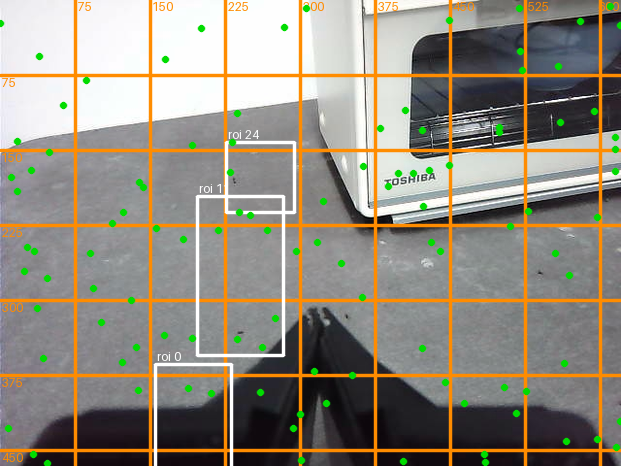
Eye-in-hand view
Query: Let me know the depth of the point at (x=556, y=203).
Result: 15.7 inches
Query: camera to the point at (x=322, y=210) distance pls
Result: 16.8 inches
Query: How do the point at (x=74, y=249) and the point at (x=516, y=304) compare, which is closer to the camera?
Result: the point at (x=516, y=304)
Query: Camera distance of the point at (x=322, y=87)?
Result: 17.5 inches
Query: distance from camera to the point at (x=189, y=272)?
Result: 14.2 inches
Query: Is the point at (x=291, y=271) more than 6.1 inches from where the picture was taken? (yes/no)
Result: yes
